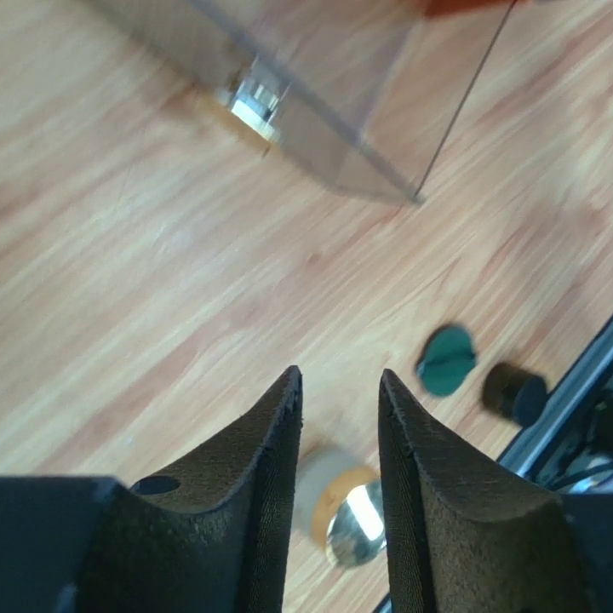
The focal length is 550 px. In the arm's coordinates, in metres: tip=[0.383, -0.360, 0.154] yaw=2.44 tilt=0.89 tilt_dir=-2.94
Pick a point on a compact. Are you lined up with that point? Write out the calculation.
Compact: pixel (352, 512)
Going straight down, the gripper lands at: (160, 299)
Error right in the image ≈ 0.086 m
Error up in the image ≈ -0.124 m
Image right, in the arm's axes = (cos(yaw), sin(yaw)) = (cos(2.44), sin(2.44)) = (-0.764, 0.645)
Image up, in the arm's axes = (-sin(yaw), cos(yaw)) = (-0.645, -0.764)
Move = error right × image right + error up × image up = 0.086 × (-0.764, 0.645) + (-0.124) × (-0.645, -0.764) = (0.014, 0.150) m
Goal = tip + move = (0.383, -0.360) + (0.014, 0.150) = (0.397, -0.210) m
Length of the move = √(0.014² + 0.150²) = 0.151 m
Lined up (within 0.02 m)? 0.151 ≥ 0.02, so no
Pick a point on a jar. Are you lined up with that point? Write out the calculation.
Jar: pixel (515, 392)
Going straight down, the gripper lands at: (160, 299)
Error right in the image ≈ 0.252 m
Error up in the image ≈ -0.095 m
Image right, in the arm's axes = (cos(yaw), sin(yaw)) = (cos(2.44), sin(2.44)) = (-0.764, 0.645)
Image up, in the arm's axes = (-sin(yaw), cos(yaw)) = (-0.645, -0.764)
Move = error right × image right + error up × image up = 0.252 × (-0.764, 0.645) + (-0.095) × (-0.645, -0.764) = (-0.131, 0.235) m
Goal = tip + move = (0.383, -0.360) + (-0.131, 0.235) = (0.252, -0.125) m
Length of the move = √((-0.131)² + 0.235²) = 0.269 m
Lined up (within 0.02 m)? 0.269 ≥ 0.02, so no
